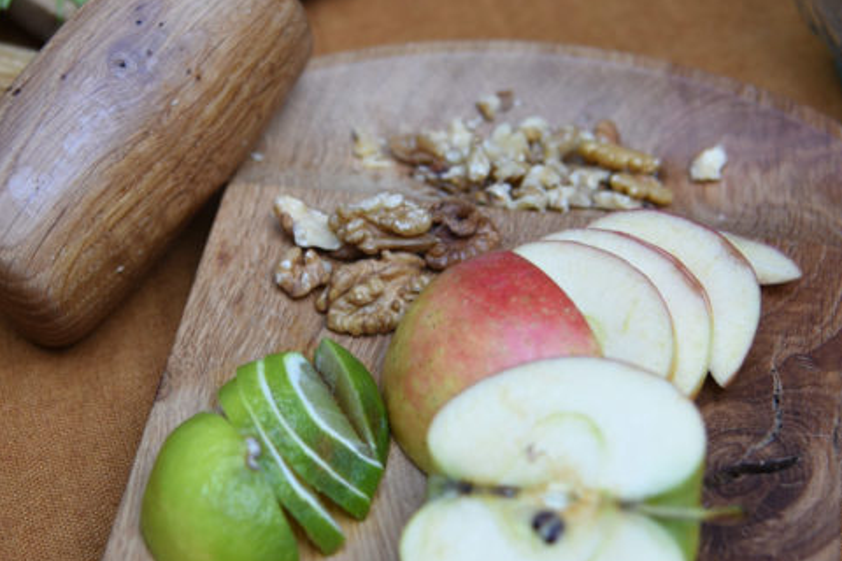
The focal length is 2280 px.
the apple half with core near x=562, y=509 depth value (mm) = 541
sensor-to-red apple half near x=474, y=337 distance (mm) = 580
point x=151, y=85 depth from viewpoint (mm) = 647
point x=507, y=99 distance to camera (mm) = 704
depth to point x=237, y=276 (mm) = 646
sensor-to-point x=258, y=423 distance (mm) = 581
